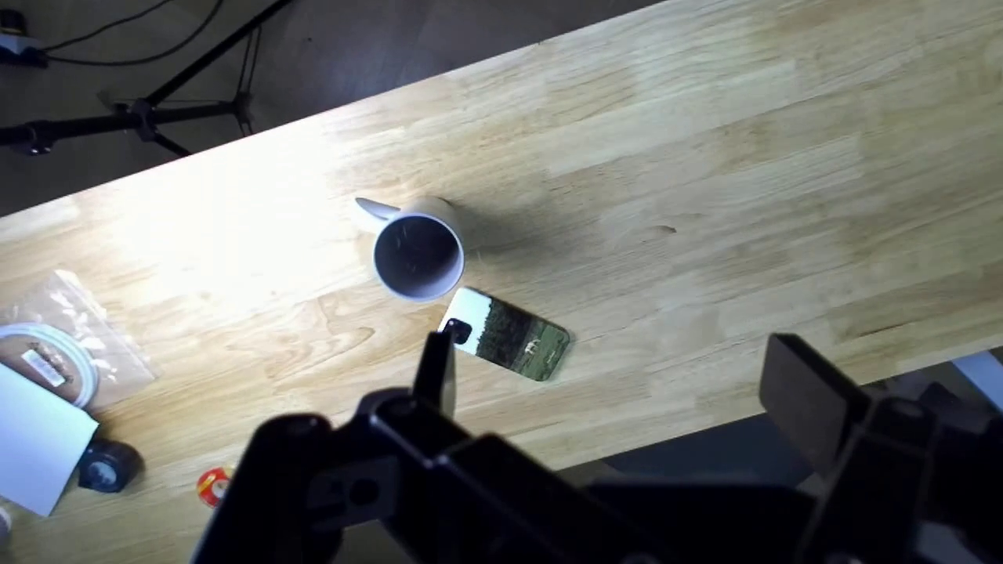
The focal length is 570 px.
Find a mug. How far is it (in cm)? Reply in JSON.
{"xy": [419, 258], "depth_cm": 64.0}
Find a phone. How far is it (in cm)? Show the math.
Pixel: (508, 335)
Edges: (446, 310), (560, 359)
Size in pixels = sqrt((560 - 446)^2 + (359 - 310)^2) = 124 px
Physical size ≈ 15.0 cm
Depth = focal length * physical size / size in pixels = 570 * 15.0 / 124 = 69.0 cm
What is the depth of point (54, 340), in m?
0.66
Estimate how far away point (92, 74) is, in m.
1.22
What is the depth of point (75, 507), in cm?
75.1
